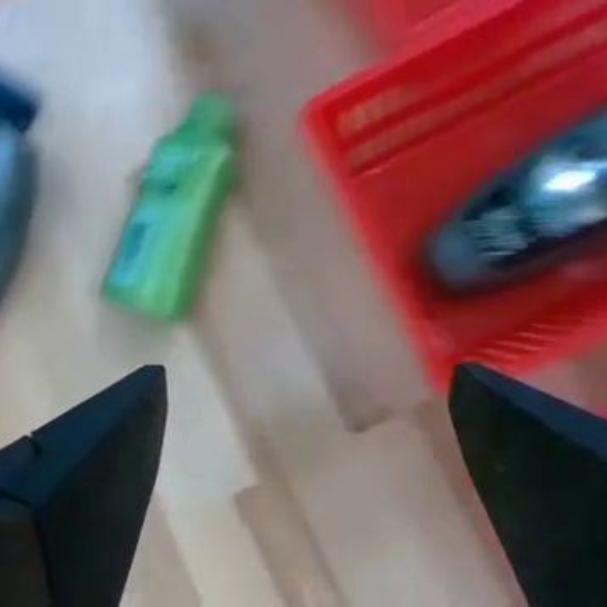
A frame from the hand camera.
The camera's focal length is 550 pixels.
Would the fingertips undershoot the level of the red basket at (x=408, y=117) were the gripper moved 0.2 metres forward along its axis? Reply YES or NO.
NO
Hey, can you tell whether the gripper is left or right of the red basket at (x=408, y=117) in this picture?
left
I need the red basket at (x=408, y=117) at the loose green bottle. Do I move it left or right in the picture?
left
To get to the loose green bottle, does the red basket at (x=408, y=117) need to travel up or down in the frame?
down
